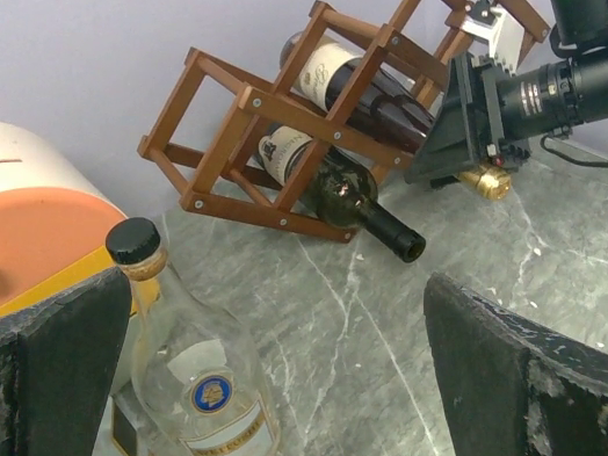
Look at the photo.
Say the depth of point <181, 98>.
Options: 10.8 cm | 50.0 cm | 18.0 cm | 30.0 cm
50.0 cm
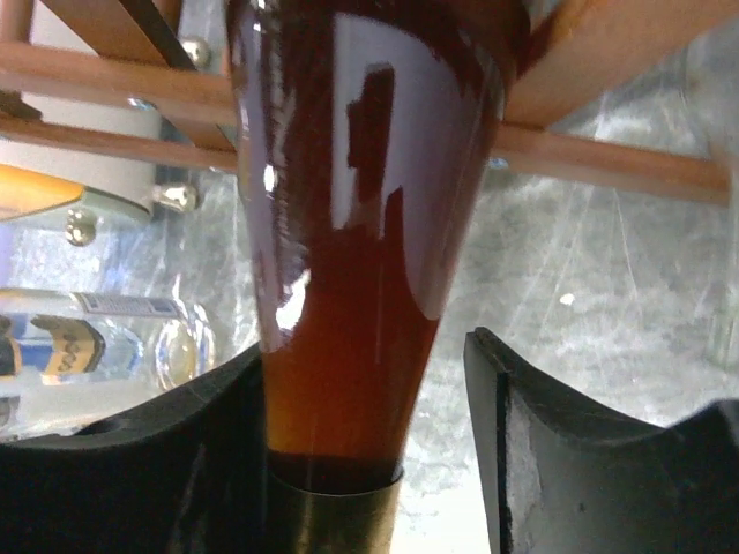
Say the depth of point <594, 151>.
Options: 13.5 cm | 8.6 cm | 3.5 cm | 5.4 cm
13.5 cm
